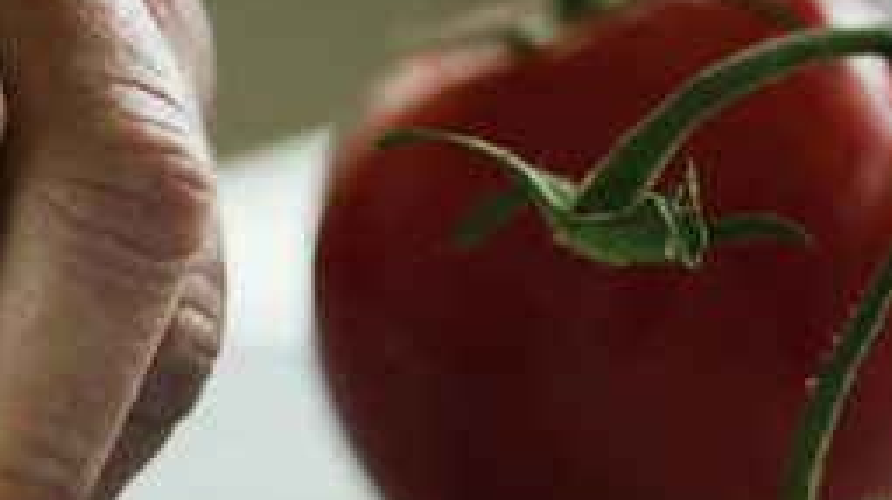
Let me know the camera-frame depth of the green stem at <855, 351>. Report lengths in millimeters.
around 486 mm

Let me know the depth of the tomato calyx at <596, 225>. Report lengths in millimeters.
around 473 mm

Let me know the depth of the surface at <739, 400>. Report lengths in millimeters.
around 547 mm

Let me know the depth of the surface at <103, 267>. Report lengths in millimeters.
around 447 mm

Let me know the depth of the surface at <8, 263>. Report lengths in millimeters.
around 446 mm

